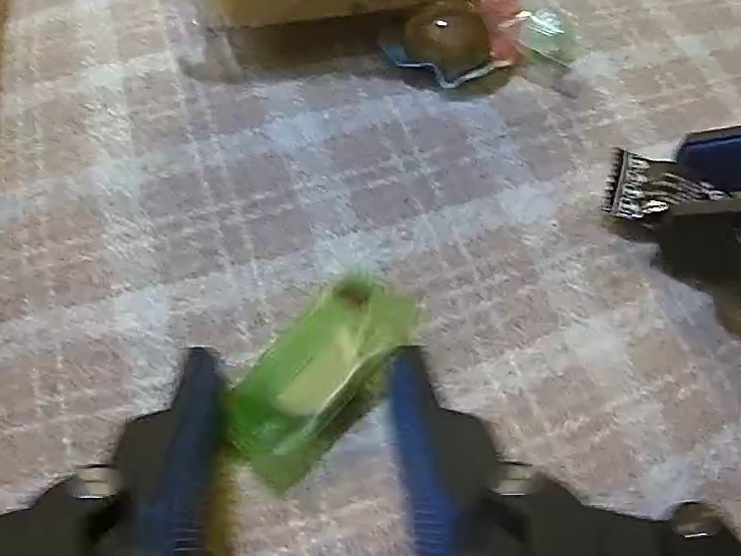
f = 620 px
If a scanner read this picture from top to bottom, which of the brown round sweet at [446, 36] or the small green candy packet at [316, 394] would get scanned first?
the brown round sweet
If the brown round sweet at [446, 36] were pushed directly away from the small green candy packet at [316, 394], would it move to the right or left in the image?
right
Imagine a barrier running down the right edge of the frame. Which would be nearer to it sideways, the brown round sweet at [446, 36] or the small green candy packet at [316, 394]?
the brown round sweet
